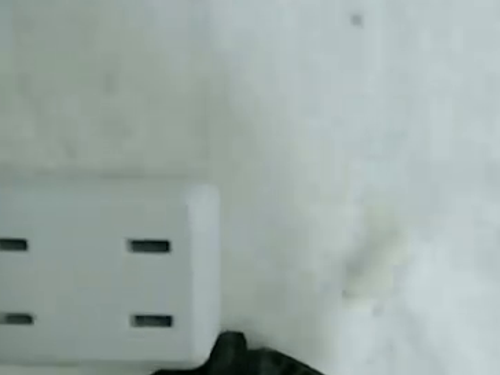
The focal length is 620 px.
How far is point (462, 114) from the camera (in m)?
0.116
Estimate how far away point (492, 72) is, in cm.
11.4
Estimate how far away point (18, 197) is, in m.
0.117
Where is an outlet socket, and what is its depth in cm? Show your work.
Position in the image: (58, 278)
Edges: (47, 179), (47, 364)
Apparent size = 364 - 179 = 185 px
Physical size ~ 3.7 cm
Distance from the camera = focal length * physical size / apparent size = 620 * 3.7 / 185 = 12.4 cm
